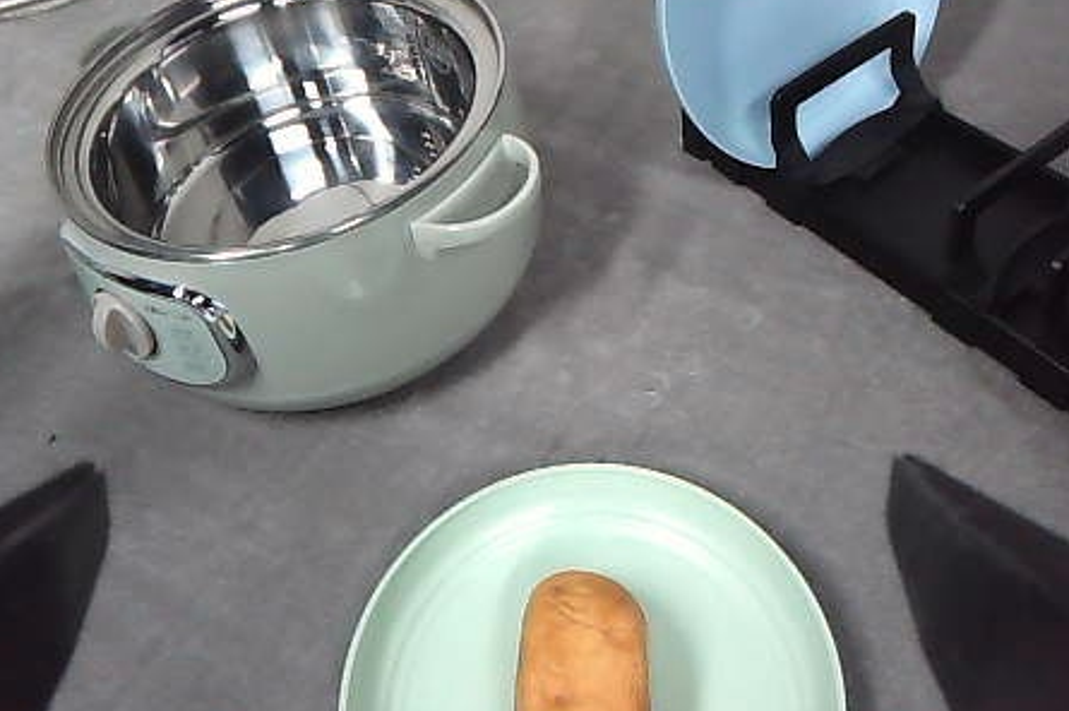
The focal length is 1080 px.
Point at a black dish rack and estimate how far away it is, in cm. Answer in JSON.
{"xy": [1010, 241], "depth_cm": 56.3}
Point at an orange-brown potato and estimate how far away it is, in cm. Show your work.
Pixel: (580, 685)
Edge pixels: (517, 691), (649, 691)
Span in pixels = 649 - 517 = 132 px
Physical span ~ 4.9 cm
Distance = focal length * physical span / span in pixels = 1080 * 4.9 / 132 = 40.1 cm
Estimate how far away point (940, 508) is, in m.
0.111
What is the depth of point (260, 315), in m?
0.498
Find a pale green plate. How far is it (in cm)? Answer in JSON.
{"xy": [452, 644], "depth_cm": 47.1}
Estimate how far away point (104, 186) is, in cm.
55.4
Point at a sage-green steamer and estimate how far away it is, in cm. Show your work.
Pixel: (361, 289)
Edge pixels: (71, 259), (510, 124)
Span in pixels = sqrt((510 - 71)**2 + (259 - 124)**2) = 459 px
Physical span ~ 22.1 cm
Distance = focal length * physical span / span in pixels = 1080 * 22.1 / 459 = 52.0 cm
